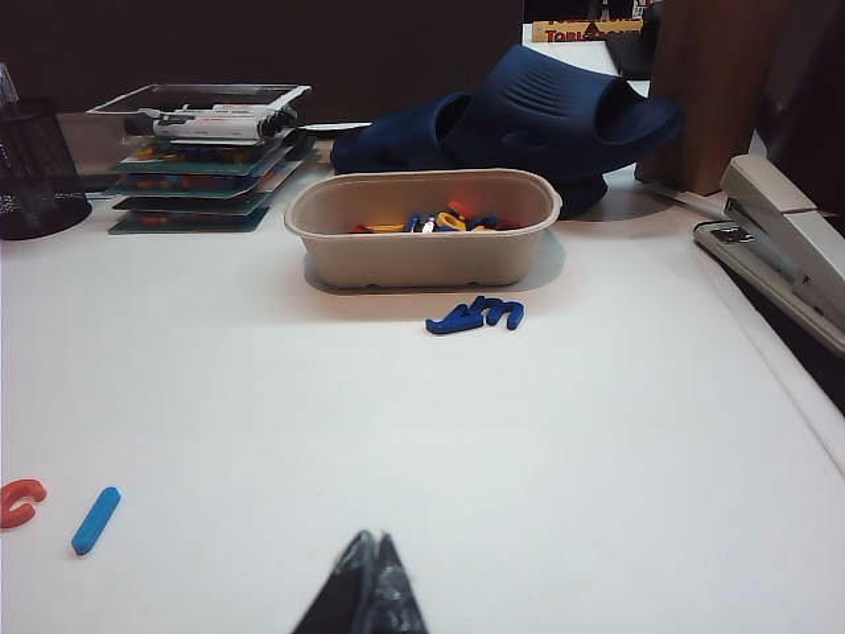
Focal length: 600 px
How far should the hand move laterally to line up with the stapler at (778, 243)? Answer: Right by 22.2 centimeters
What's the approach-axis offset to the stapler at (778, 243) from the fingertips? Answer: 29.0 centimeters
